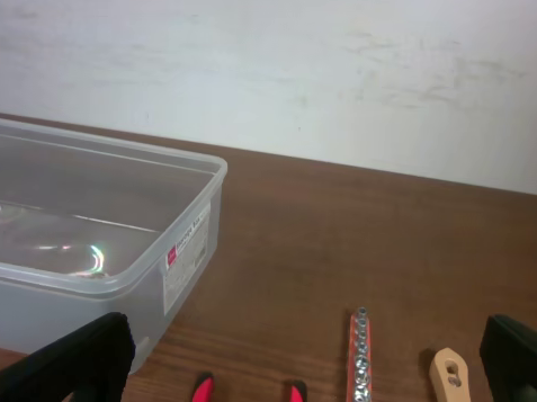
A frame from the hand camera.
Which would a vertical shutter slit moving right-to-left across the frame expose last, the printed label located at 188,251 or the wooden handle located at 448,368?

the printed label

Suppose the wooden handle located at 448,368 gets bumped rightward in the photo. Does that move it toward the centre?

no

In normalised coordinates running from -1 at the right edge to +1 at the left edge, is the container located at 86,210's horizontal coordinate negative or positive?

positive

